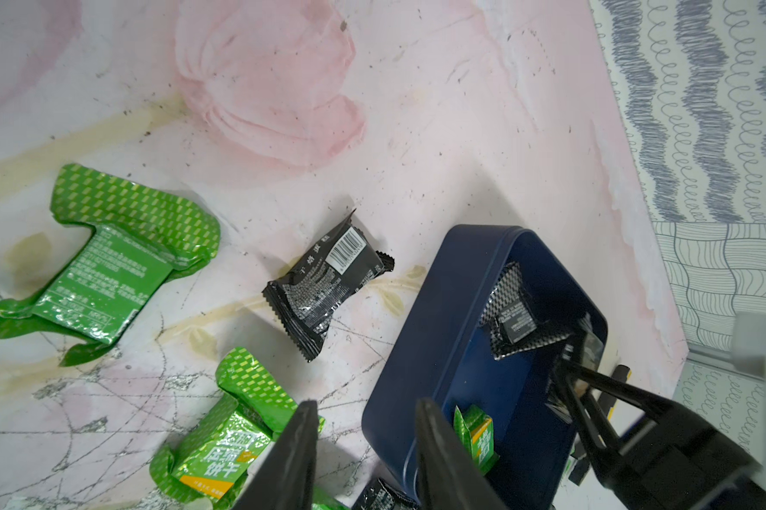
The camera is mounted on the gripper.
Query: Hey, quick one: is the black packet seen at column 339, row 263 or the green cookie packet seen at column 204, row 470 farther from the gripper's fingertips?
Options: the green cookie packet | the black packet
Result: the green cookie packet
Query: From the camera's view, to reach the green cookie packet seen at column 204, row 470, which way must the navy storage box seen at column 440, row 364 travel horizontally?
Options: left | right
Result: left
Query: With the navy storage box seen at column 440, row 364 as the fixed target, is the green cookie packet seen at column 204, row 470 moved down or up in the image?
Options: down | up
Result: up
